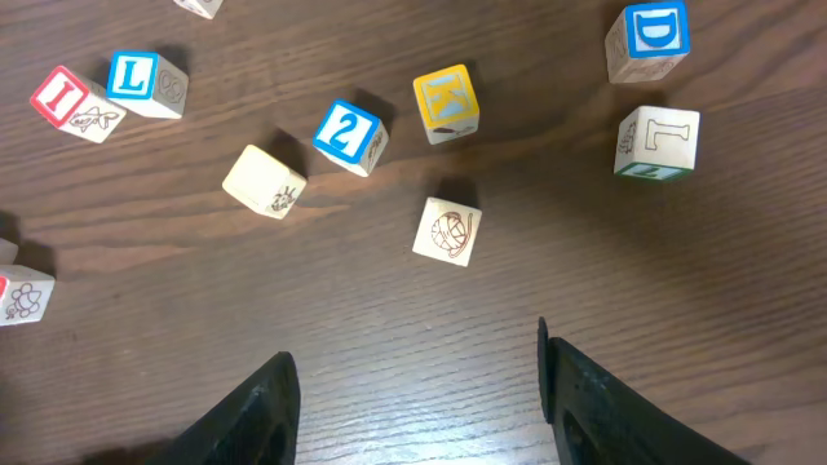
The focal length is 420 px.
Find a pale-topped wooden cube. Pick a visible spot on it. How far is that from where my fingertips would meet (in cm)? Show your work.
Where the fingertips would meet: at (408, 384), depth ~ 9.5 cm
Pale-topped wooden cube: at (262, 182), depth ~ 23.3 cm
Forward = object depth - fingertip depth = 23.3 - 9.5 = 13.8 cm
Right of the fingertips ~ -8.1 cm
Down from the fingertips ~ -6.2 cm
Distance = sqrt(forward**2 + right**2 + down**2) = sqrt(13.8**2 + (-8.1)**2 + (-6.2)**2) = 17.2 cm
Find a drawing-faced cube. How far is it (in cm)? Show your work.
Location: (147, 83)
Edge pixels: (143, 115), (153, 53)
Span in pixels = sqrt((153 - 143)**2 + (115 - 53)**2) = 63 px
Actual span ~ 3.8 cm
Depth = focal length * actual span / span in pixels = 420 * 3.8 / 63 = 25.3 cm
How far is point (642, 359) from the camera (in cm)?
23.3
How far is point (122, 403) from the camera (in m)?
0.261
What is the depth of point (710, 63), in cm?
24.6
